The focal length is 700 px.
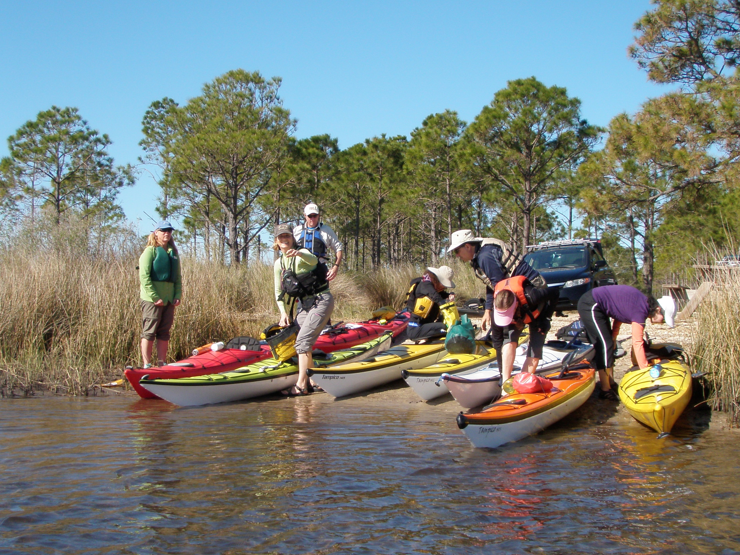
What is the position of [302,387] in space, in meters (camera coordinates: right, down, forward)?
(-0.92, 1.49, 9.51)

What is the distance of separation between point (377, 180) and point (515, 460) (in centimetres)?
3030

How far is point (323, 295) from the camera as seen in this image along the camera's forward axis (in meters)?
9.04

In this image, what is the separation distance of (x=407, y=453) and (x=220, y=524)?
2.19 m

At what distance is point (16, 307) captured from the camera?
33.2 feet

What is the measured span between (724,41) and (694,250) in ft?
39.6

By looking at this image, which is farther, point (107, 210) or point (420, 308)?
point (107, 210)

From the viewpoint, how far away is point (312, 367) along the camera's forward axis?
943cm

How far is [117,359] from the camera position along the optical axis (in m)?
10.4

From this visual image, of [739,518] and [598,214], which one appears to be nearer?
[739,518]

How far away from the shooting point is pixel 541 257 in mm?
15801

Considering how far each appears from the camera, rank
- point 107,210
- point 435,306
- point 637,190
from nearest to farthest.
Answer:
1. point 435,306
2. point 637,190
3. point 107,210

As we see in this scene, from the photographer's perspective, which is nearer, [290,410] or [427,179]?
[290,410]

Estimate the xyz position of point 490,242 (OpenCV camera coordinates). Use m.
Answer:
(1.32, -0.39, 7.70)

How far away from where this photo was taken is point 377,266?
26.8m

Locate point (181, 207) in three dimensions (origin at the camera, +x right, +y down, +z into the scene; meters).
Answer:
(-8.59, -3.18, 32.31)

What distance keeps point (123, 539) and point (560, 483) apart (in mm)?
3185

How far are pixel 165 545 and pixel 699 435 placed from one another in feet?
17.0

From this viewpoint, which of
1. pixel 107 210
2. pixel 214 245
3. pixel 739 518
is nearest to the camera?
pixel 739 518

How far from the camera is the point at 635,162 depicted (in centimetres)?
1799

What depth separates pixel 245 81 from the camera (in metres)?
25.3

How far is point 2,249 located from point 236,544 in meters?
10.1

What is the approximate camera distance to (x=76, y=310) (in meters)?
10.5
